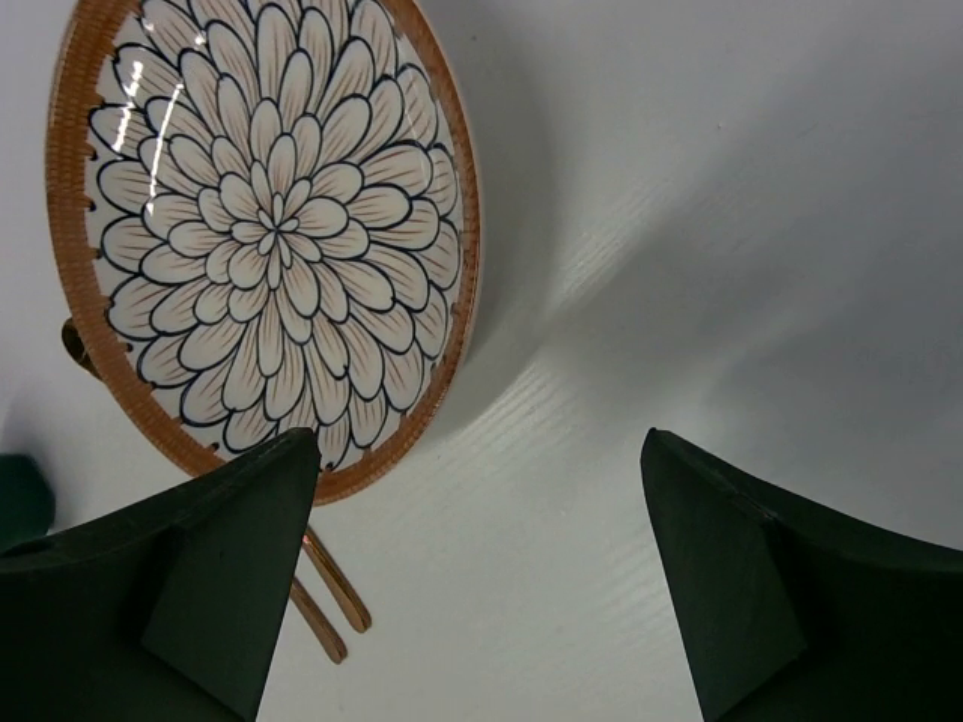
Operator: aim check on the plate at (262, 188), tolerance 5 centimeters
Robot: no
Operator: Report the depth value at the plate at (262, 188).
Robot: 22.7 centimeters
